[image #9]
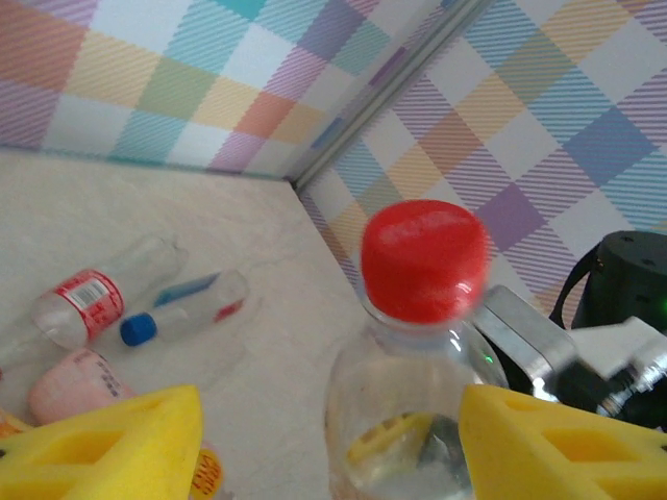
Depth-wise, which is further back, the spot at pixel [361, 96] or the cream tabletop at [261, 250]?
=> spot at pixel [361, 96]
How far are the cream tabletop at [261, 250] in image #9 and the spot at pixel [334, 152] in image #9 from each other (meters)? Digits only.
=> 0.311
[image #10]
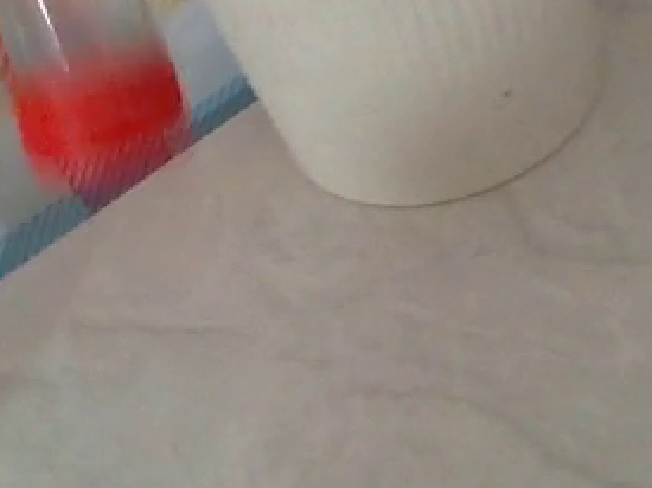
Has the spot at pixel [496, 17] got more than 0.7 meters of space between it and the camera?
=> No
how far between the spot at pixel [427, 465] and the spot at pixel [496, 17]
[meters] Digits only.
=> 0.231
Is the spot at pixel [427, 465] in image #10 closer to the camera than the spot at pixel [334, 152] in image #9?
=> Yes
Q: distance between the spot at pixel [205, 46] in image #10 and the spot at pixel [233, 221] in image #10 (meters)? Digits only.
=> 0.188
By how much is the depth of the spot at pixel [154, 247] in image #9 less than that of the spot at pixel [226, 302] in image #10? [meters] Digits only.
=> 0.122
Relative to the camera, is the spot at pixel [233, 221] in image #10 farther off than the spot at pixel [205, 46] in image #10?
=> No
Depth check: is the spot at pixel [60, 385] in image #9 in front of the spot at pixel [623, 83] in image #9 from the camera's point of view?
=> Yes
